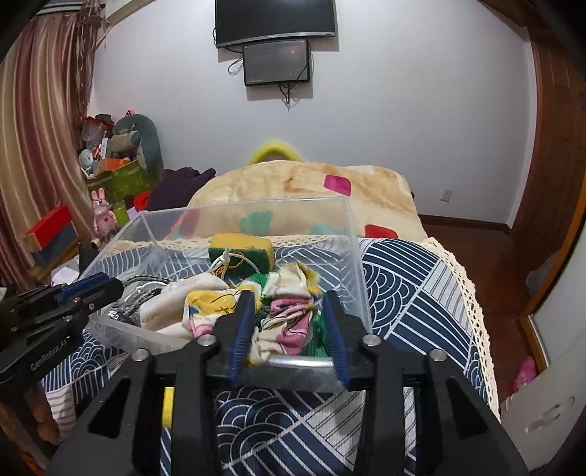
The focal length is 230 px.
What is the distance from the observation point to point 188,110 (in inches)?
50.16

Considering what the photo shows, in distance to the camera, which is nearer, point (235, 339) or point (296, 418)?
point (235, 339)

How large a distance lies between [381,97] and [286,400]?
1.501 meters

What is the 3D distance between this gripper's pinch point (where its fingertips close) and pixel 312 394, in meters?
0.074

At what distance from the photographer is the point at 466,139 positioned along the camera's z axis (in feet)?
3.565

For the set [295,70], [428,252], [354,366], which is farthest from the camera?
[295,70]

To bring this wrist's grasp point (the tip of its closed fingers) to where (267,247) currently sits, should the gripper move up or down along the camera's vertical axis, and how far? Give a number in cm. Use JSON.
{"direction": "up", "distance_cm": 3.2}

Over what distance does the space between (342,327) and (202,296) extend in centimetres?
8.2

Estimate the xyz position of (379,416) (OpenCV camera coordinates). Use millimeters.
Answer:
(25, 46, 43)

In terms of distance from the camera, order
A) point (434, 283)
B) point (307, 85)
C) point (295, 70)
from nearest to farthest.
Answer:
point (434, 283)
point (295, 70)
point (307, 85)

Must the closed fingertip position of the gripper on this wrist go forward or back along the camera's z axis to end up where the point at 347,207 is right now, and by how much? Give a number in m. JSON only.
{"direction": "forward", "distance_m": 0.065}

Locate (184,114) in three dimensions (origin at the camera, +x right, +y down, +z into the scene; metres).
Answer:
(-0.725, -0.905, 1.293)

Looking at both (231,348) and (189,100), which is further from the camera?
(189,100)

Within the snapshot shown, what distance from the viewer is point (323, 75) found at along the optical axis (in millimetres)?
1069

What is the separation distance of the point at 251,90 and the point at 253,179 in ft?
3.000

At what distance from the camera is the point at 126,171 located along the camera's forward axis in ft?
3.943

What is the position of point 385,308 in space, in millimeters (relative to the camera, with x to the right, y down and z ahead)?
(82, 54, 170)

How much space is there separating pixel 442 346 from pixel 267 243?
0.188 metres

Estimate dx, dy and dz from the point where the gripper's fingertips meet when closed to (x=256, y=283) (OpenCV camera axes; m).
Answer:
(-0.019, -0.013, 0.003)

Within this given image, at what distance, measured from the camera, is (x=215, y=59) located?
1.051m

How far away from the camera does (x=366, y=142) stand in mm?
1282

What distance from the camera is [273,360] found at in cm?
9.6

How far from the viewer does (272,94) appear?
1182 millimetres

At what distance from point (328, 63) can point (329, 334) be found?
1459 mm

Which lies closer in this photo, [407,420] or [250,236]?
[407,420]

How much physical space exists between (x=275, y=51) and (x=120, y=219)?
1.218 metres

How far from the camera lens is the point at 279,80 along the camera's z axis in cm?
106.7
